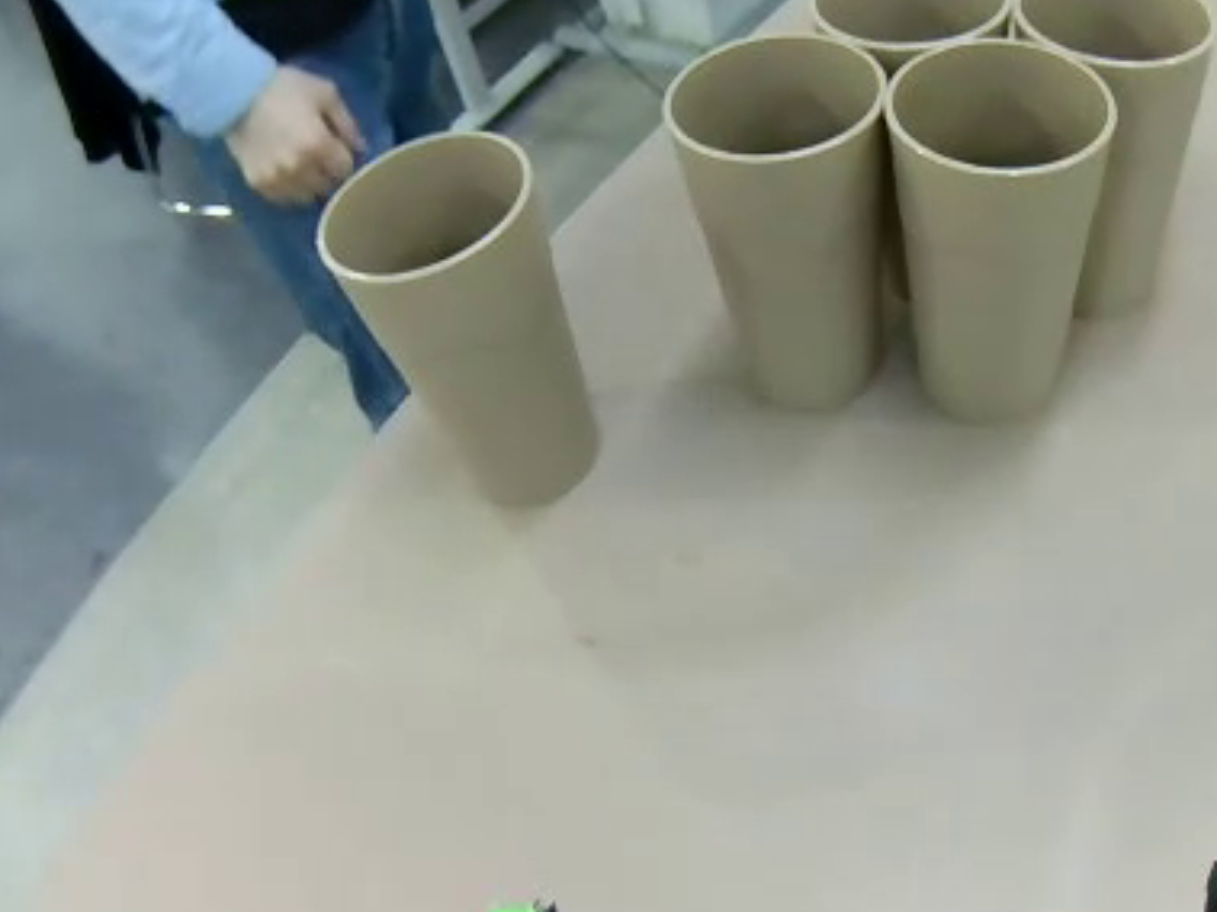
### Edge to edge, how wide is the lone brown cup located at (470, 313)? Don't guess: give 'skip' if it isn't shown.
0.07 m

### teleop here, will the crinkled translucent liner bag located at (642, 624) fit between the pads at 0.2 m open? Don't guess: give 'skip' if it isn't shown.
skip

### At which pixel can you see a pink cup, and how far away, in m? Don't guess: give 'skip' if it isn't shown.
skip

